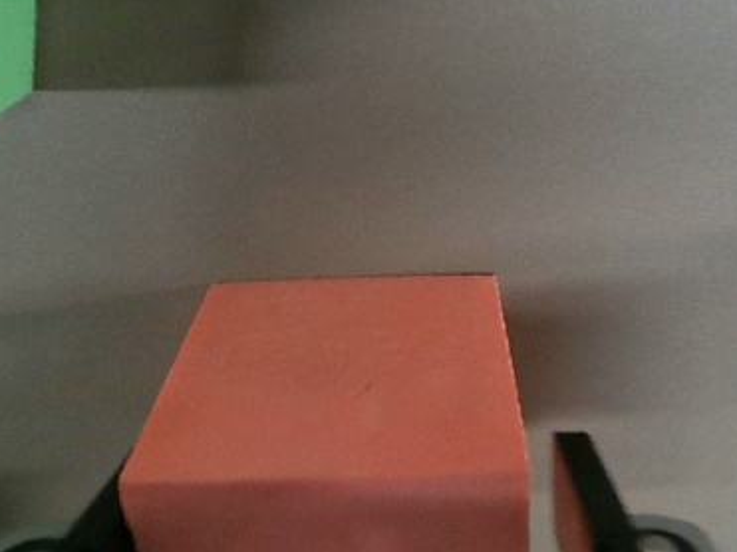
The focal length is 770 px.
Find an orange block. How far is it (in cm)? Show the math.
Position in the image: (326, 471)
Edges: (128, 462), (525, 462)
Apparent size = 525 − 128 = 397 px
True size ≈ 6.1 cm
Depth = focal length × true size ÷ apparent size = 770 × 6.1 ÷ 397 = 11.8 cm
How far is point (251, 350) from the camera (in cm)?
14.4
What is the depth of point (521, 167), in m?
0.155
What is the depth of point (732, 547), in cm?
19.4
